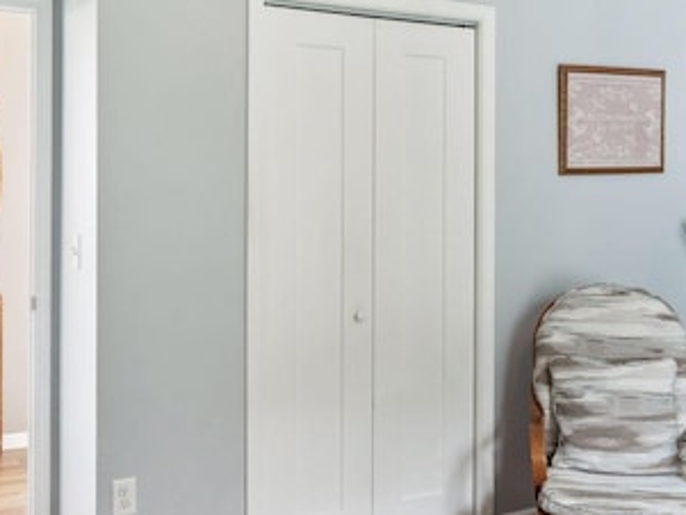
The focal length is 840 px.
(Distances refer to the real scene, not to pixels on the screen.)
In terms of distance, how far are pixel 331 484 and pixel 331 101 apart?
4.58ft

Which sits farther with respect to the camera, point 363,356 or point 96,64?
point 363,356

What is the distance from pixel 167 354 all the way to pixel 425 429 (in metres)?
1.10

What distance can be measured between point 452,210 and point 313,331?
735 millimetres

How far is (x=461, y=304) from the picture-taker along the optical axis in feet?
10.9

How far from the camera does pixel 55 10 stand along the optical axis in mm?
3189

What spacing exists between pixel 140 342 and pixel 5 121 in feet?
8.04

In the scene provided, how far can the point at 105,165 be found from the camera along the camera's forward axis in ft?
8.64

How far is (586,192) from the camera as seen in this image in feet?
11.6

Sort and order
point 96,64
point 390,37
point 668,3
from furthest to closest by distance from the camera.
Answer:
point 668,3, point 390,37, point 96,64

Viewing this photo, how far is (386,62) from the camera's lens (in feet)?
10.2

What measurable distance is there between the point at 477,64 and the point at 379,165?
1.94 ft

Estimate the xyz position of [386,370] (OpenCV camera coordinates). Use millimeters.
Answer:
(166, 423, 3203)

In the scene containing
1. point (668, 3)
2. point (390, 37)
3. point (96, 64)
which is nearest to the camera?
point (96, 64)

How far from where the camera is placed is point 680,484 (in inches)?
108

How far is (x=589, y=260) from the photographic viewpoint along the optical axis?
140 inches

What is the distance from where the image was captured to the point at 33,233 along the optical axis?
10.7 feet

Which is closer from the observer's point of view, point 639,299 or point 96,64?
point 96,64

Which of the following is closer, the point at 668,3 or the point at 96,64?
the point at 96,64

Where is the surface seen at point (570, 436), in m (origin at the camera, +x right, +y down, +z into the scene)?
(0.82, 0.64, 3.04)

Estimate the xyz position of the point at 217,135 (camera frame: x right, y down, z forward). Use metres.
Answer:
(-0.42, -0.41, 2.79)

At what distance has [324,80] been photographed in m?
3.01

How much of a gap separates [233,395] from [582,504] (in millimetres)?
1171
